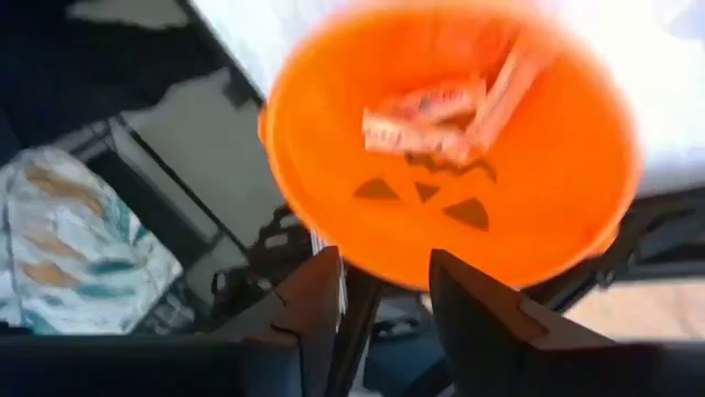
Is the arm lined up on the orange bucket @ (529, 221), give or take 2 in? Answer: no
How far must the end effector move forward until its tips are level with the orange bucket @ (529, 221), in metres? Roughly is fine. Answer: 0.07 m
